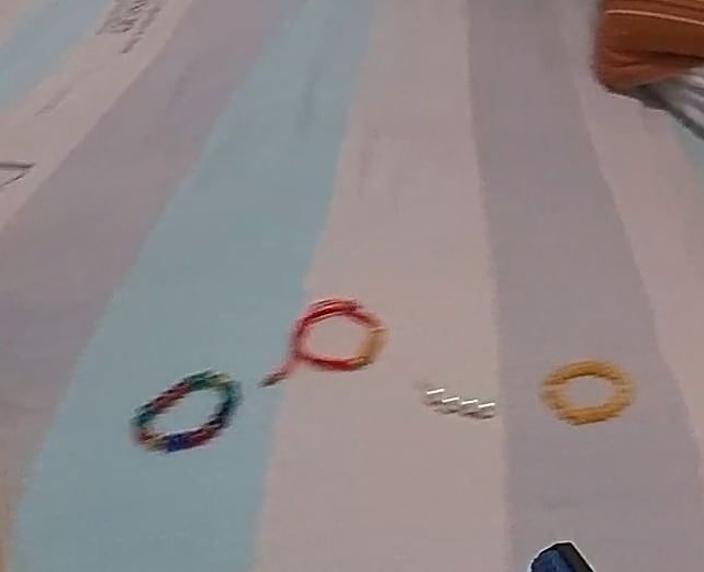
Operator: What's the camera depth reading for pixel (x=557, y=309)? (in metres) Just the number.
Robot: 0.542
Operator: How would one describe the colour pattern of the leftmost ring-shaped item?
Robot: Multicoloured, with mixed patches
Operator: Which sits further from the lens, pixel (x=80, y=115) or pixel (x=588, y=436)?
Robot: pixel (x=80, y=115)
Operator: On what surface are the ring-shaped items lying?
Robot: A striped fabric sheet
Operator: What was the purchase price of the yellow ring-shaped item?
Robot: The photo cannot show its price.
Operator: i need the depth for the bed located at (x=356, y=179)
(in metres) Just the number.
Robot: 0.675
